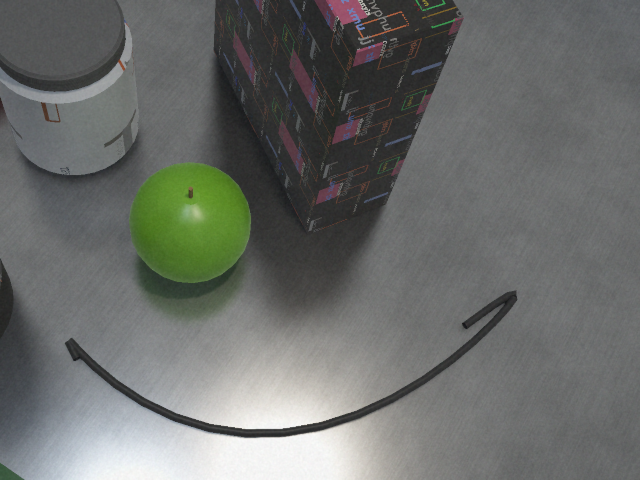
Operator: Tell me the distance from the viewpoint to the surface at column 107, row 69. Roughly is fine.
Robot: 53cm or so.
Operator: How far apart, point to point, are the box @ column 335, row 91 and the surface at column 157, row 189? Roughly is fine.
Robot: About 13cm, straight-line.
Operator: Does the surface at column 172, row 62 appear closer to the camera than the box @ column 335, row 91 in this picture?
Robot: no
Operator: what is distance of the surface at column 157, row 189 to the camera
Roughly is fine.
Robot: That's 55cm.
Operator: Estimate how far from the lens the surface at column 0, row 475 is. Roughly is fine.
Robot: Somewhere near 52cm.
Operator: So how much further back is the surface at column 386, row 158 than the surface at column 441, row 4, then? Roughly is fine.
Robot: by 11cm
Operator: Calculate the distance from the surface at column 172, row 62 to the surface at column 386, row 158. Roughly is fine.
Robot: It comes to 19cm.
